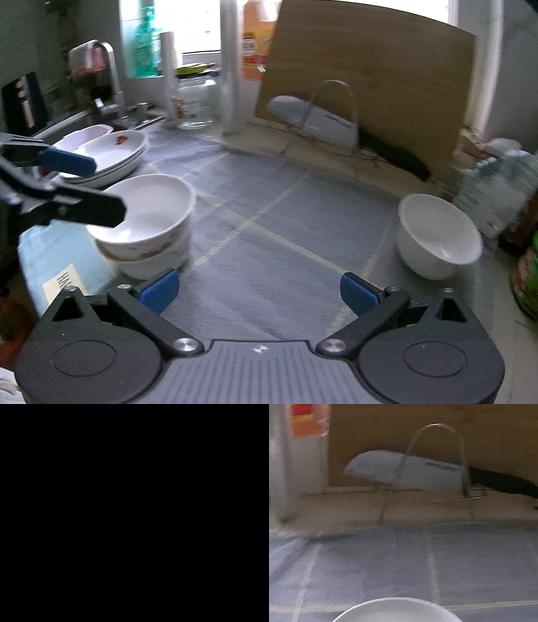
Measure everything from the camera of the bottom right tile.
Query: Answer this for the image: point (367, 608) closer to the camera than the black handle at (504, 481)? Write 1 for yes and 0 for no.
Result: 1
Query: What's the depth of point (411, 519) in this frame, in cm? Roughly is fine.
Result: 48
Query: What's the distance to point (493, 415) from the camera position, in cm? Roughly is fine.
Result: 44
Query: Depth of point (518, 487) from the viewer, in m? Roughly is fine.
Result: 0.45
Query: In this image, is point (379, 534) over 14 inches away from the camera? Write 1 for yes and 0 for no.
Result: 1
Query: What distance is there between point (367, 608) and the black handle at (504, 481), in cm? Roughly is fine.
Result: 31
